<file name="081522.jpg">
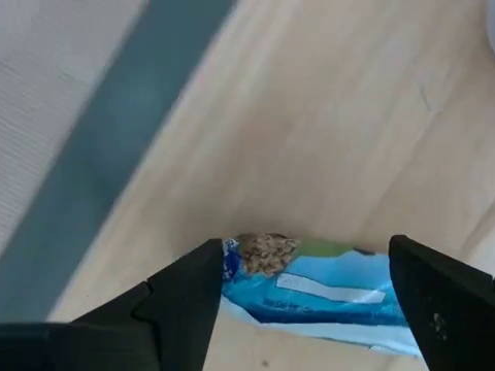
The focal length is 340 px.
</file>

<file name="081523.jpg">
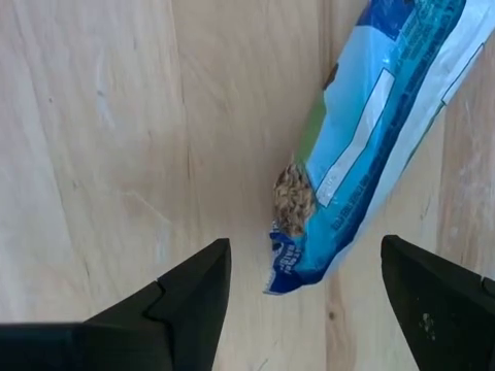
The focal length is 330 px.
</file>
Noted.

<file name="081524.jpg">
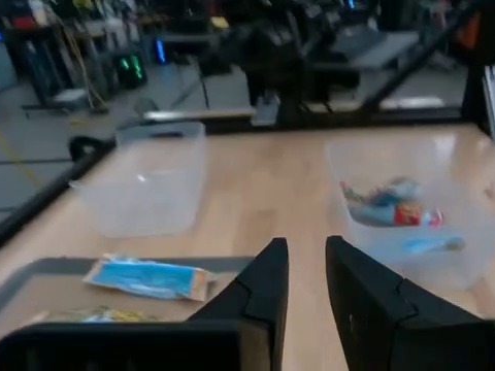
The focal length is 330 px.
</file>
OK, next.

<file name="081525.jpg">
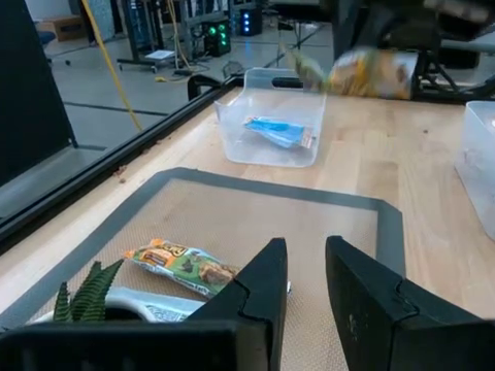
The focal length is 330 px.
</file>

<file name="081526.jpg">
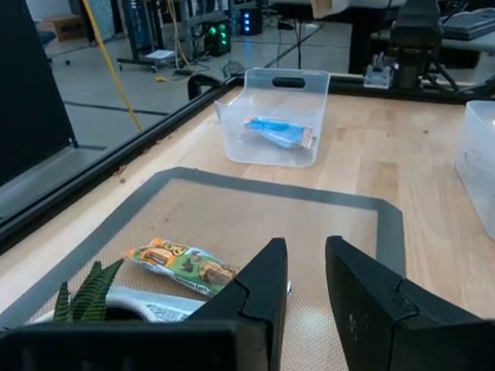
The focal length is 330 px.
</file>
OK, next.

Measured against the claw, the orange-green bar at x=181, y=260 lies left.
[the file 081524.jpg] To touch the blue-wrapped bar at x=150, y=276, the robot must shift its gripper 13.8 centimetres to the left, 14.7 centimetres down and 19.4 centimetres forward.
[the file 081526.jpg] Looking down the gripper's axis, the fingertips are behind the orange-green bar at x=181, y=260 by 13.6 centimetres.
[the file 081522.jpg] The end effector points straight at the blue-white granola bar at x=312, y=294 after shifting 0.5 centimetres to the right and 2.5 centimetres down.
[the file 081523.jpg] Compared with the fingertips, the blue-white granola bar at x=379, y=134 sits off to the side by 2.0 centimetres to the right.
